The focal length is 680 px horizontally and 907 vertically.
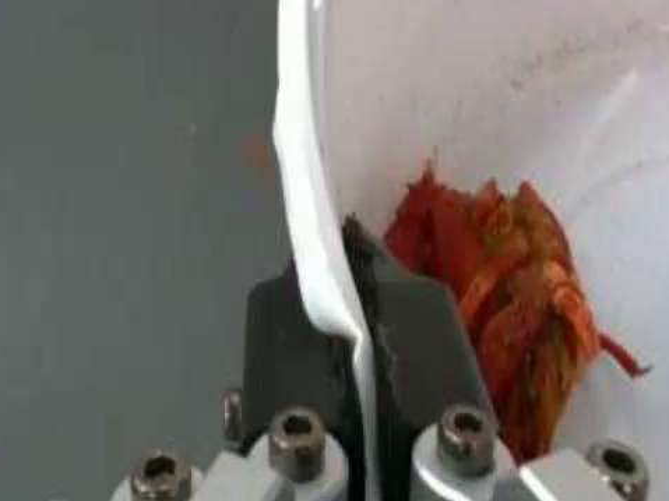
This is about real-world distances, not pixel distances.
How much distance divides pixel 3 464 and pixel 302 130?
120 millimetres

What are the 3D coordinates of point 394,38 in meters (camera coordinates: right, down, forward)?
(0.014, -0.039, 0.167)

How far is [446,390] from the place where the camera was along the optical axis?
9.9cm

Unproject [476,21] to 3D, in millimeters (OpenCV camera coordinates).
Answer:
(37, -45, 184)

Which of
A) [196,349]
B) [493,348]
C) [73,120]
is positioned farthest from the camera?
[73,120]

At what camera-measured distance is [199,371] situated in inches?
7.21

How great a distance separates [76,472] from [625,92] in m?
0.17

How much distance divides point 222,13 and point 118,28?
1.45 inches

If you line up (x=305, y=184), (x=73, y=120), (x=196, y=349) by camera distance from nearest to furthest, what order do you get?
(x=305, y=184) < (x=196, y=349) < (x=73, y=120)

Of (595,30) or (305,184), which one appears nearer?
(305,184)

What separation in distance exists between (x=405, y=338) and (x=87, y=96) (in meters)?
0.15

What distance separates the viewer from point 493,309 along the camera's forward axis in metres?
0.17

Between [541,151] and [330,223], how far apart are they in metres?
0.11

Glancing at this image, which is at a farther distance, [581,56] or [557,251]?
[581,56]

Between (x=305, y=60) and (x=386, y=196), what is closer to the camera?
(x=305, y=60)

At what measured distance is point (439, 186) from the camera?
0.620ft

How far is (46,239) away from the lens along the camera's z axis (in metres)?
0.20

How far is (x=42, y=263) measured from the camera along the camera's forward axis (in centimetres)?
19.8

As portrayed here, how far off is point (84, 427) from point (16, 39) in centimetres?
11.6

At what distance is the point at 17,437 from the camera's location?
17.9cm

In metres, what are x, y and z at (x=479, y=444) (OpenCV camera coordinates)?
(0.018, 0.019, 0.089)

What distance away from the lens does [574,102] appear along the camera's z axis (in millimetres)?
201

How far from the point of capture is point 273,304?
0.372 ft
